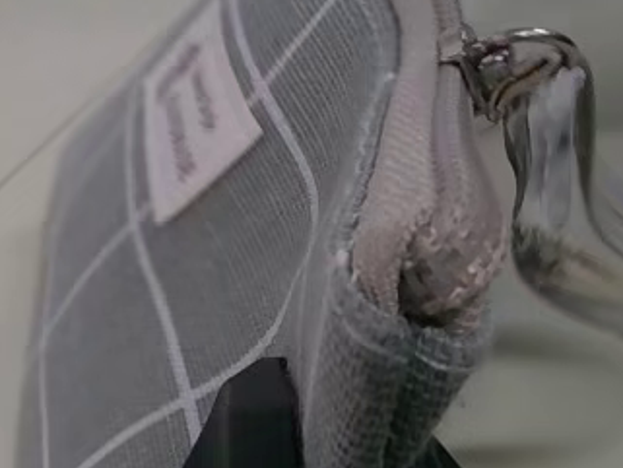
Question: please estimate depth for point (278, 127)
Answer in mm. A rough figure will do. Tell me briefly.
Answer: The camera is 127 mm from point (278, 127).

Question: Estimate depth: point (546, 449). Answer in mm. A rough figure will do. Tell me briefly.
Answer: The depth is 127 mm.

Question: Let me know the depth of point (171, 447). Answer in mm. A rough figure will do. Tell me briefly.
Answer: Its depth is about 105 mm.

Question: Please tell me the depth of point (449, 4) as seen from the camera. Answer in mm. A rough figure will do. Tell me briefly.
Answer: Point (449, 4) sits about 101 mm away.

